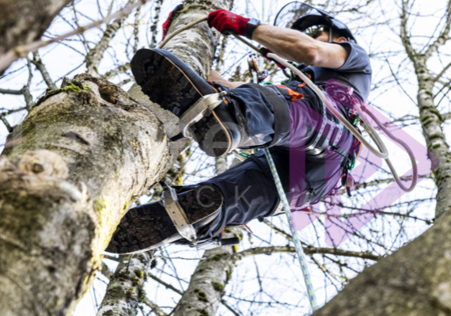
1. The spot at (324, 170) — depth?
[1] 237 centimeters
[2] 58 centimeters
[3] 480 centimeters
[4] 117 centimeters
[1]
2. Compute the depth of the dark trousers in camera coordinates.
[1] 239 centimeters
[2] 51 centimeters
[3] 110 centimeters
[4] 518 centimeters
[1]
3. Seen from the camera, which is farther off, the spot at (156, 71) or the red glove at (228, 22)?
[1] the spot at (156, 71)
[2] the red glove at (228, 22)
[2]
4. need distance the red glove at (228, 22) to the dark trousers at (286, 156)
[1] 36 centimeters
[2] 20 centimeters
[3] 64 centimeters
[3]
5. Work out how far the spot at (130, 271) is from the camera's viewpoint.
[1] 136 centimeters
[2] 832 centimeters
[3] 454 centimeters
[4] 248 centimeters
[4]
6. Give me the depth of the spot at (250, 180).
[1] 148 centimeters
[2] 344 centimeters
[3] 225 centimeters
[3]
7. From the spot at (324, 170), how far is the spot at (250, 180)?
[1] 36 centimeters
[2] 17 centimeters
[1]
